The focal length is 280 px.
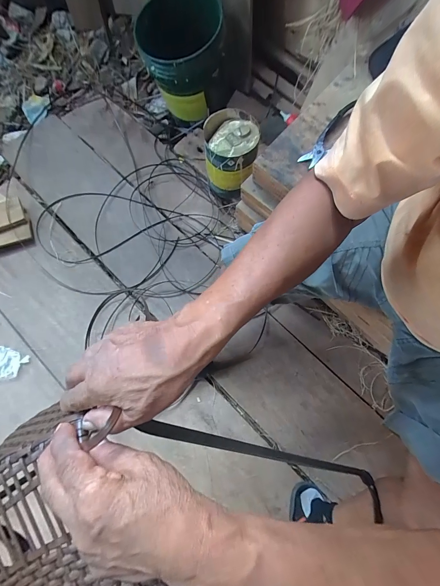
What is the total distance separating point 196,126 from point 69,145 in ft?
1.647

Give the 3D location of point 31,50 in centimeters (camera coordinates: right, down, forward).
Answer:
(-91.9, -118.5, 135.9)

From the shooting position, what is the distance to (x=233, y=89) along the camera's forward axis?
117.9cm

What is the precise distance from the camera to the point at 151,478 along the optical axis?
0.199m

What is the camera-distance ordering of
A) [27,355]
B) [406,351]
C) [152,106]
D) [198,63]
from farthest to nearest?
[152,106] → [198,63] → [27,355] → [406,351]

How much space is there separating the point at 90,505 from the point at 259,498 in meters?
0.712

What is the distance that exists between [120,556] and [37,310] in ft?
2.822

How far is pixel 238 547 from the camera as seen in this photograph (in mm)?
179

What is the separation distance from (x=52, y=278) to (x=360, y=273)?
889 mm

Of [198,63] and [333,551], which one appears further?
[198,63]

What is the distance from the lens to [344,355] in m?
0.845

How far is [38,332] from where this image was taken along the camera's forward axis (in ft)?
2.768

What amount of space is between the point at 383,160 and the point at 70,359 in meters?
0.884

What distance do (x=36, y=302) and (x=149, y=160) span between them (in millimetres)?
630

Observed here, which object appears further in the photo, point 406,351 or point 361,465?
point 361,465

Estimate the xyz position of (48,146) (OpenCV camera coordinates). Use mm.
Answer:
(-661, -565, 1073)

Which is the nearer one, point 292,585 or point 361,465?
point 292,585

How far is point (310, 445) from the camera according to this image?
763mm

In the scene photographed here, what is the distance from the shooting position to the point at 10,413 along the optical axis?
2.554 feet

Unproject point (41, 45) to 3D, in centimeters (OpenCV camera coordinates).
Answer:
(-89.1, -123.8, 139.0)

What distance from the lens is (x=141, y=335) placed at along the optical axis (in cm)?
23.8

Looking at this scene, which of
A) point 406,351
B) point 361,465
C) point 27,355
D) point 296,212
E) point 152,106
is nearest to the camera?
point 296,212

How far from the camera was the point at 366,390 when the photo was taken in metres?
0.809
